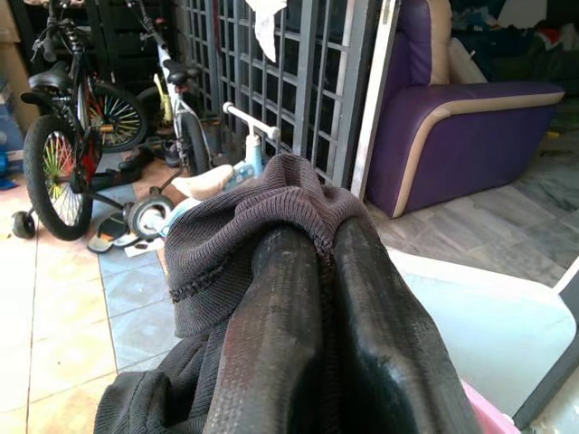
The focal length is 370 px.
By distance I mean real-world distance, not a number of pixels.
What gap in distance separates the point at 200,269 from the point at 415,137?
1320 mm

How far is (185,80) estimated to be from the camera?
4.837 feet

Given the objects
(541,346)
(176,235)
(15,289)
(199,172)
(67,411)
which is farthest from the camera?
(199,172)

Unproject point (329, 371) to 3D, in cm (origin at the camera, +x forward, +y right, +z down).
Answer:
(6.4, 0.7, 2.8)

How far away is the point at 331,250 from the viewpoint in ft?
0.263

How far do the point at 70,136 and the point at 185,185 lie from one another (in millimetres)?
521

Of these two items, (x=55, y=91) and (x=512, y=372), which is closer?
(x=512, y=372)

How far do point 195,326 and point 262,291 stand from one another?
4.6 cm

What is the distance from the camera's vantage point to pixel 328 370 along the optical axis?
6.4 cm

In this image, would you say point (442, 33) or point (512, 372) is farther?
point (442, 33)

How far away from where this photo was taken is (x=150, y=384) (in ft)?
0.377

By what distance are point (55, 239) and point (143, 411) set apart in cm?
148.5

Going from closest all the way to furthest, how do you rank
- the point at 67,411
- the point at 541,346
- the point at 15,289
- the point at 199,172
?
the point at 541,346, the point at 67,411, the point at 15,289, the point at 199,172

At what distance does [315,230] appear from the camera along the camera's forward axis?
81 mm

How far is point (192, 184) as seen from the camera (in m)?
1.205

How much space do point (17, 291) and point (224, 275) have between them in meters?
1.352

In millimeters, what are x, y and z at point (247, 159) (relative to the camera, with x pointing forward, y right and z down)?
(1352, -152, -193)

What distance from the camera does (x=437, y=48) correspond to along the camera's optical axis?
129.2 centimetres

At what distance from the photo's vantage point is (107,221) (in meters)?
1.380

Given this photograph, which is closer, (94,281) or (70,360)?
(70,360)

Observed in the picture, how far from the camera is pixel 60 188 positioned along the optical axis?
1.313m

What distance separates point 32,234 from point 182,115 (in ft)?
2.343

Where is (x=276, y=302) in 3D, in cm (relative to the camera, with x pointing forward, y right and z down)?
(6.0, -0.2, 1.5)
